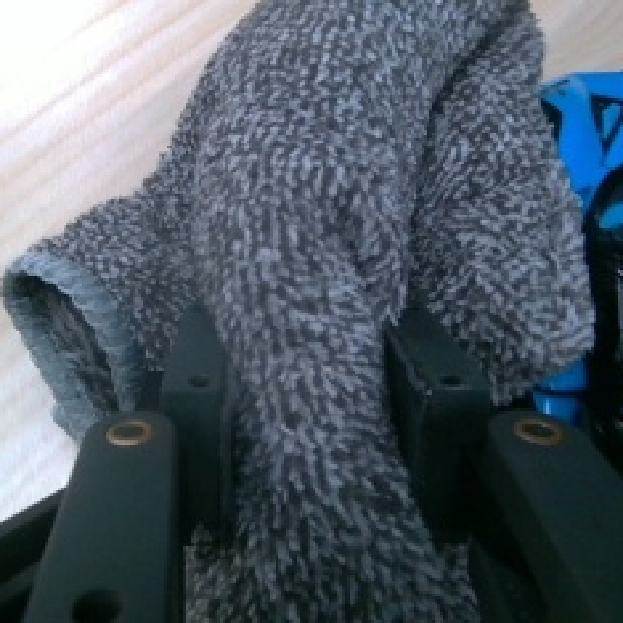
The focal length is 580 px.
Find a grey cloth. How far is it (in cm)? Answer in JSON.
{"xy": [348, 253], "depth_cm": 8.1}
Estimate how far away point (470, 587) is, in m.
0.07
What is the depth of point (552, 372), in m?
0.08
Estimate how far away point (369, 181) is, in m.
0.08
